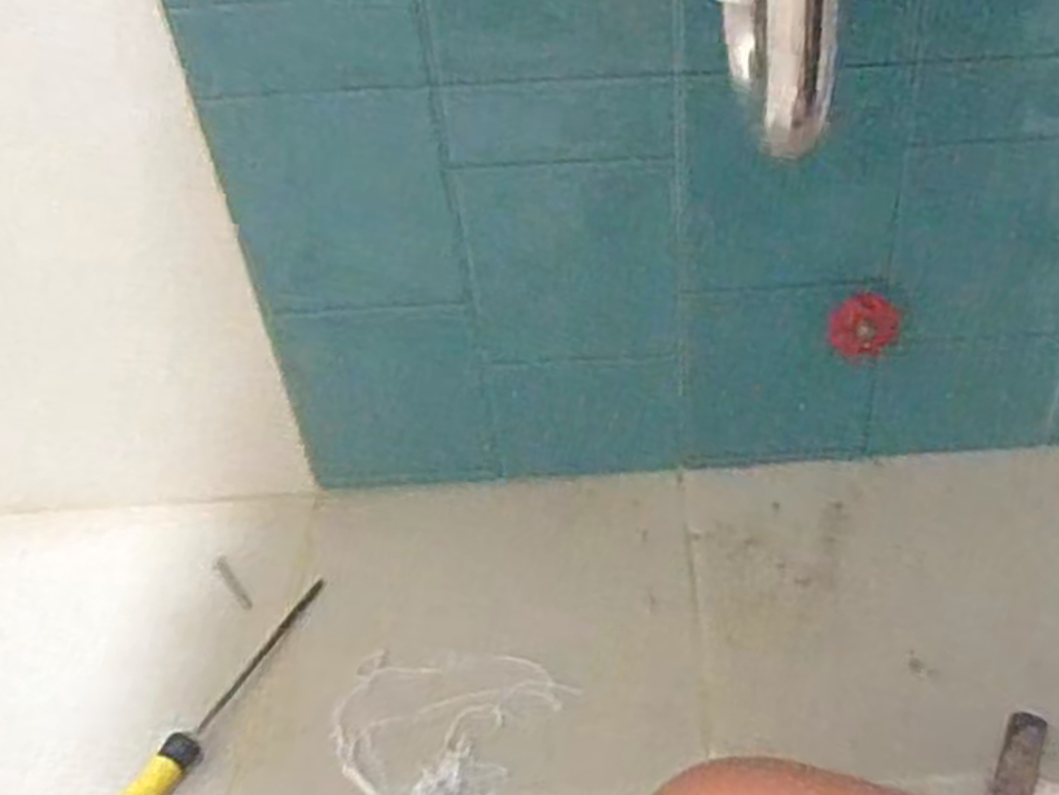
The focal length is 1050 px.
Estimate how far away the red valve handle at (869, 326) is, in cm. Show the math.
Endpoints: (827, 326), (902, 326)
Real span ≈ 5.6 cm
Span in the image = 902 − 827 = 75 px
Distance = focal length × real span ÷ span in the image = 1050 × 5.6 ÷ 75 = 78.4 cm
